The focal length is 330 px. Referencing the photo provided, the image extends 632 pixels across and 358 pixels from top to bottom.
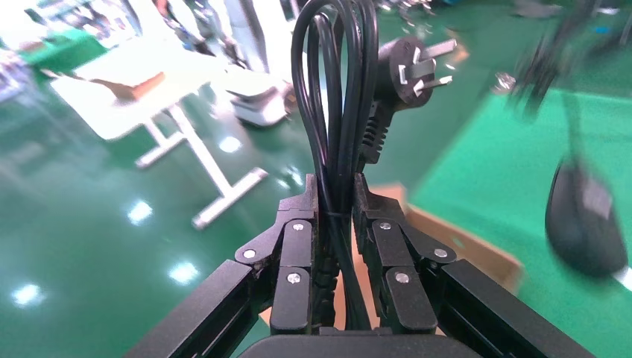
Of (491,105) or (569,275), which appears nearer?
(569,275)

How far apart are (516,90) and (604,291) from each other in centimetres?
45.1

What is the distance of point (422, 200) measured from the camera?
0.566 metres

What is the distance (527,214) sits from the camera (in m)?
0.500

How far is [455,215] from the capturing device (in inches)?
20.89

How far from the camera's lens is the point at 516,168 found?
0.561 meters

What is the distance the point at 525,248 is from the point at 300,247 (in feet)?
1.569

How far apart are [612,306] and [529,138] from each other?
1.022ft

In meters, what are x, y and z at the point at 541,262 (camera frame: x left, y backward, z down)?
(-0.313, -0.448, 0.111)

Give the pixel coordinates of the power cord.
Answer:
[335, 112]

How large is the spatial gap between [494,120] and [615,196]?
0.241 meters

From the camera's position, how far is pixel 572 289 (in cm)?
41.7

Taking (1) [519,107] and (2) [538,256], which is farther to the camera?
(1) [519,107]

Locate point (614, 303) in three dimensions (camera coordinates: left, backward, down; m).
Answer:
(-0.366, -0.396, 0.148)

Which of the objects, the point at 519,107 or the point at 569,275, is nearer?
the point at 569,275

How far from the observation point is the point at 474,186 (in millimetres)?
557

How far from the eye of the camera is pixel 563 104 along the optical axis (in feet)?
2.077

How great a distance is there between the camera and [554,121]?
1.999 ft
